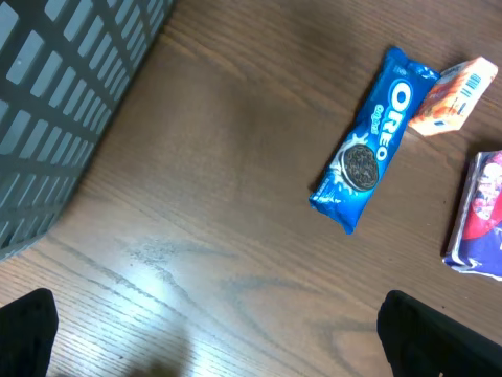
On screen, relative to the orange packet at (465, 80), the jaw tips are lower.
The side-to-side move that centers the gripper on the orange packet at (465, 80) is 24.0 cm to the right.
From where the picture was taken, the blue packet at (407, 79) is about 35.2 cm away.
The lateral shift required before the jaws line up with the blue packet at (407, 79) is 20.0 cm to the right.
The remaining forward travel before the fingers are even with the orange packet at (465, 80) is 26.5 cm.
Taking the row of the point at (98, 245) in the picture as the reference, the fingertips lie below it.
